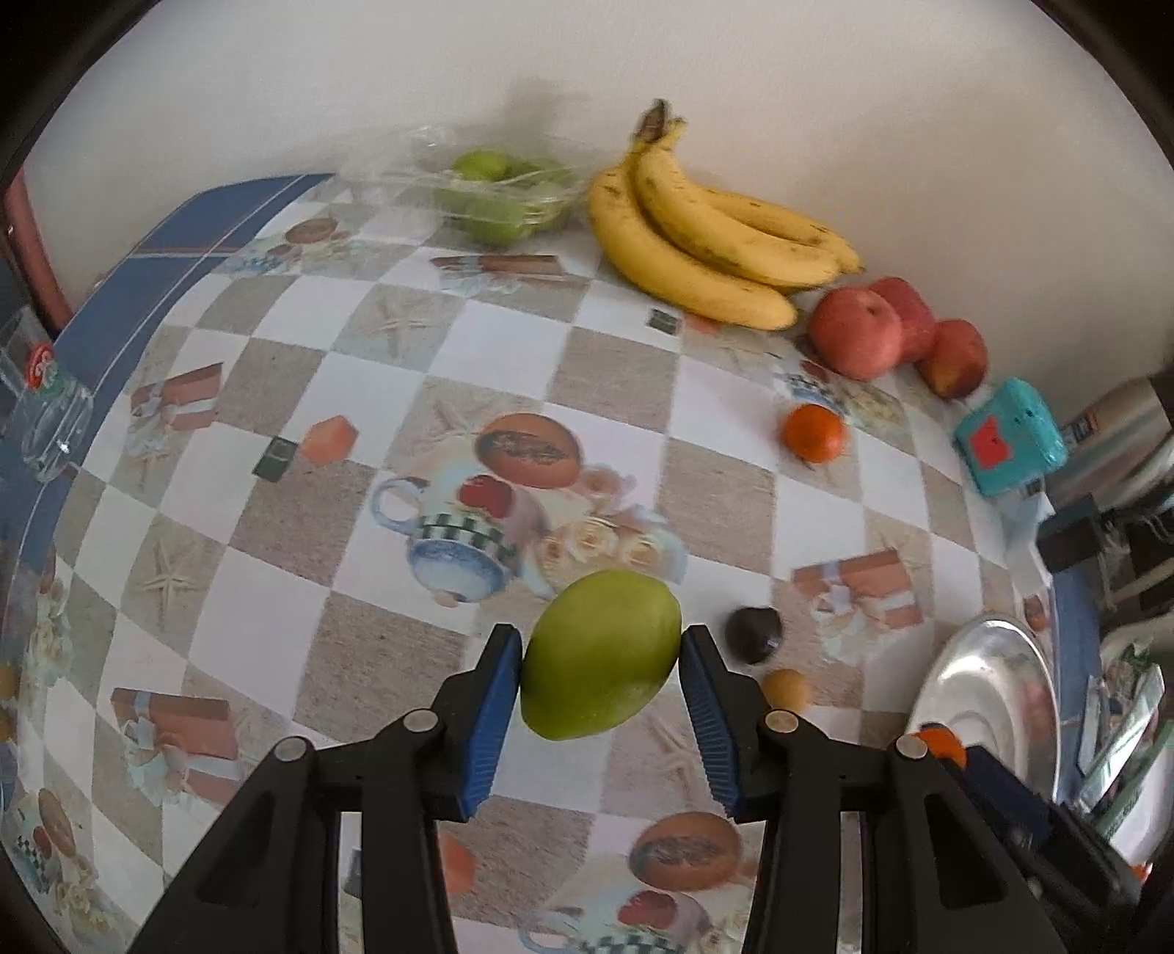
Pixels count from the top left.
> how wide is the green fruit located at (605, 647), more than 8 cm? Answer yes or no.
No.
> Which lies at the greater depth: the green fruit located at (605, 647) or the dark fruit located at (752, 627)?
The dark fruit.
> What's the distance between the dark fruit located at (752, 627) and the green fruit located at (605, 647)?
10.1 cm.
